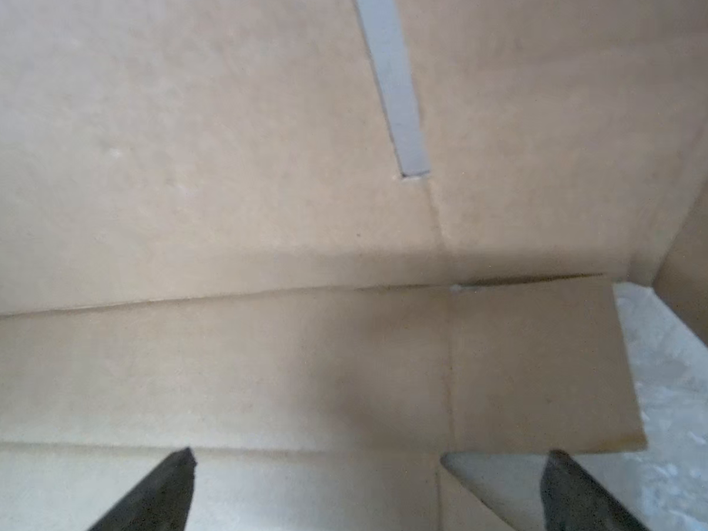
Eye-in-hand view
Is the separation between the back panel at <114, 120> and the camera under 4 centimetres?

No.

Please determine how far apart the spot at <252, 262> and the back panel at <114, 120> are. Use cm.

5.9

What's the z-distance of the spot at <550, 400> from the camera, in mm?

117

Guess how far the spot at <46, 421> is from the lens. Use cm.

17.5

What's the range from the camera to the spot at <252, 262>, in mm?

136

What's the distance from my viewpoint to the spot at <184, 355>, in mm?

160

